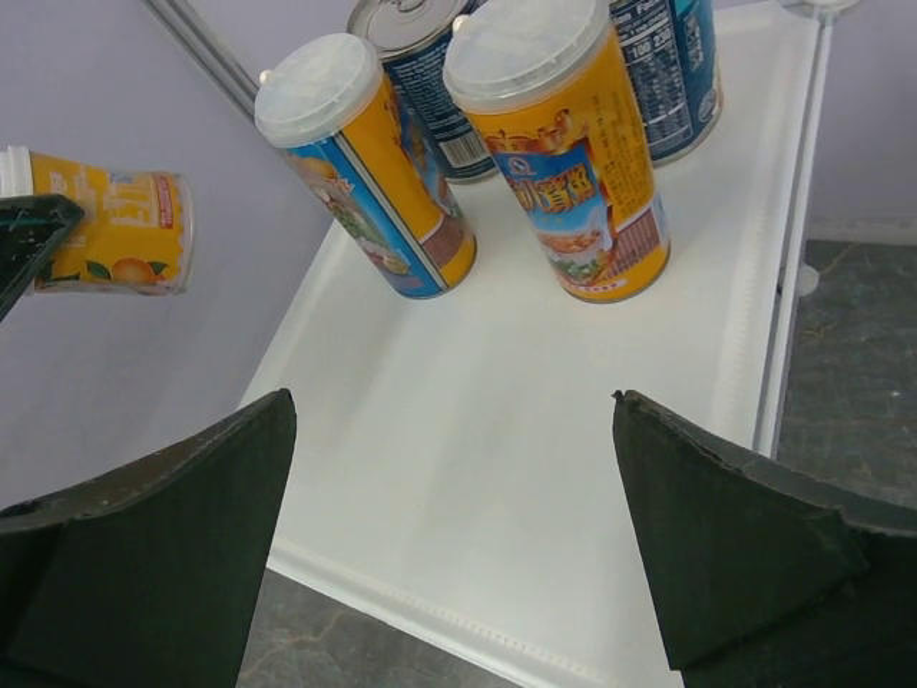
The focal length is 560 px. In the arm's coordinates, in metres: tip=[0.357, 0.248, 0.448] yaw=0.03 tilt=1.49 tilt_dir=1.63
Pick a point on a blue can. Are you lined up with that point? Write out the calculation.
Blue can: at (666, 36)
Spot straight below the gripper: (573, 531)
Offset right in the image ≈ 0.092 m
Offset up in the image ≈ 0.197 m
Image right, in the arm's axes = (cos(yaw), sin(yaw)) = (cos(0.03), sin(0.03)) = (1.000, 0.030)
Image up, in the arm's axes = (-sin(yaw), cos(yaw)) = (-0.030, 1.000)
Move = offset right * image right + offset up * image up = 0.092 * (1.000, 0.030) + 0.197 * (-0.030, 1.000) = (0.086, 0.200) m
Goal = tip + move = (0.357, 0.248) + (0.086, 0.200) = (0.443, 0.448) m
Length of the move = sqrt(0.086^2 + 0.200^2) = 0.218 m
Lined up (within 0.02 m)? 0.218 >= 0.02, so no
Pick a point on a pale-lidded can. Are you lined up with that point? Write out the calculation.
Pale-lidded can: at (409, 32)
Spot straight below the gripper: (573, 531)
Offset right in the image ≈ -0.033 m
Offset up in the image ≈ 0.252 m
Image right, in the arm's axes = (cos(yaw), sin(yaw)) = (cos(0.03), sin(0.03)) = (1.000, 0.030)
Image up, in the arm's axes = (-sin(yaw), cos(yaw)) = (-0.030, 1.000)
Move = offset right * image right + offset up * image up = -0.033 * (1.000, 0.030) + 0.252 * (-0.030, 1.000) = (-0.041, 0.251) m
Goal = tip + move = (0.357, 0.248) + (-0.041, 0.251) = (0.316, 0.499) m
Length of the move = sqrt((-0.041)^2 + 0.251^2) = 0.254 m
Lined up (within 0.02 m)? 0.254 >= 0.02, so no
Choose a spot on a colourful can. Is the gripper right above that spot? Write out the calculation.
Colourful can: at (536, 72)
Spot straight below the gripper: (573, 531)
Offset right in the image ≈ 0.038 m, ignoring height (the point only appears left of the landing spot because of the viewpoint)
Offset up in the image ≈ 0.117 m
Image right, in the arm's axes = (cos(yaw), sin(yaw)) = (cos(0.03), sin(0.03)) = (1.000, 0.030)
Image up, in the arm's axes = (-sin(yaw), cos(yaw)) = (-0.030, 1.000)
Move = offset right * image right + offset up * image up = 0.038 * (1.000, 0.030) + 0.117 * (-0.030, 1.000) = (0.034, 0.118) m
Goal = tip + move = (0.357, 0.248) + (0.034, 0.118) = (0.391, 0.366) m
Length of the move = sqrt(0.034^2 + 0.118^2) = 0.123 m
Lined up (within 0.02 m)? 0.123 >= 0.02, so no
